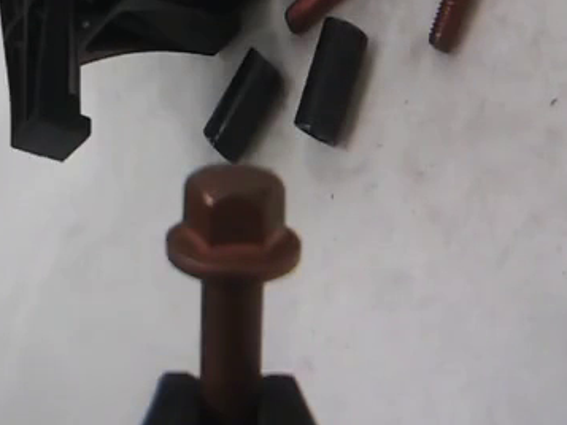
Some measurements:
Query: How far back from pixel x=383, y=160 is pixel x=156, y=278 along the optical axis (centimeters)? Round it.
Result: ~4 centimetres
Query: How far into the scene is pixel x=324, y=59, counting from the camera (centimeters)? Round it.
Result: ~27 centimetres
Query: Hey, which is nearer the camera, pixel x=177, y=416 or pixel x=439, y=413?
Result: pixel x=177, y=416
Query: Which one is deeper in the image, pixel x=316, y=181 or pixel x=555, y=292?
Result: pixel x=316, y=181
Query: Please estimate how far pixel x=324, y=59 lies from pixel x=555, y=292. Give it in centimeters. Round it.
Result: ~11 centimetres
